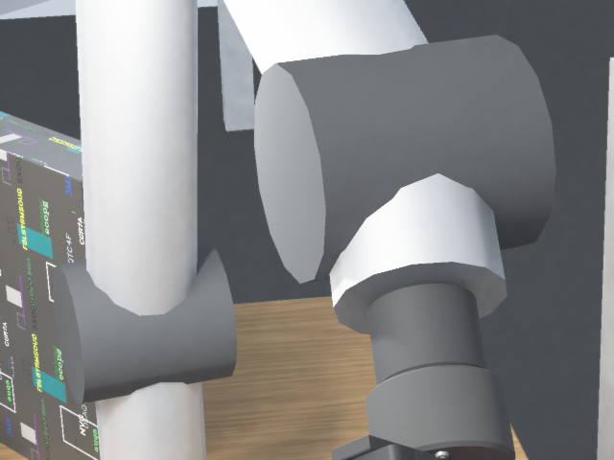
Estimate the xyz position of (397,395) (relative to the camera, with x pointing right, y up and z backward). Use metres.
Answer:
(0.036, -0.065, -0.668)

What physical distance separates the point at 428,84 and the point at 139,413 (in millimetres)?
492

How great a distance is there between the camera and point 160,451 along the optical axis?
3.763 feet

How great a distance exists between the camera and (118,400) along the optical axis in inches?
44.71

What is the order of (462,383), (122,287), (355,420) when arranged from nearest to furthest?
(462,383), (122,287), (355,420)

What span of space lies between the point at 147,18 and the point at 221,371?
26.9 cm

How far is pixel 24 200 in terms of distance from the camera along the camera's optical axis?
49.60 inches

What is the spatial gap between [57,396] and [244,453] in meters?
0.163

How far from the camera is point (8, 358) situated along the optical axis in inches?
53.01

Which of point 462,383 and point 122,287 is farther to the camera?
point 122,287

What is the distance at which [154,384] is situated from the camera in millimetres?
1128

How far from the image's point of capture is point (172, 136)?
103.9 cm

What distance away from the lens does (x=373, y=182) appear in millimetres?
691

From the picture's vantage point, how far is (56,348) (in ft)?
4.214

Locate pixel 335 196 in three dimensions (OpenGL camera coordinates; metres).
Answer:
(0.011, 0.013, -0.687)

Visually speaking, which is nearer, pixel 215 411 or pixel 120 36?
pixel 120 36

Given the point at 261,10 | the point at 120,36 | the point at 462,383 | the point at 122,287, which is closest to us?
the point at 462,383

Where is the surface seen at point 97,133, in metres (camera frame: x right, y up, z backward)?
(-0.129, 0.059, -1.039)

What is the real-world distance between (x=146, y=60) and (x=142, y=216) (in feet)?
0.356

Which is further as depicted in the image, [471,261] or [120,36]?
[120,36]

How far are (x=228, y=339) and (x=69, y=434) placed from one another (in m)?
0.240

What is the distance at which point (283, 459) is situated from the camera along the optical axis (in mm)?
1355

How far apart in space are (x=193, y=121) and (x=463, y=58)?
0.358 m
